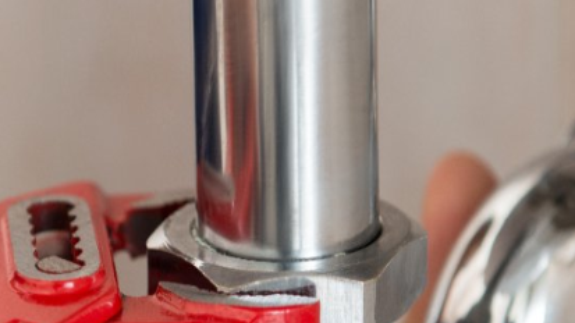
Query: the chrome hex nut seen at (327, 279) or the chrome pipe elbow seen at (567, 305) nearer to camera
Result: chrome hex nut
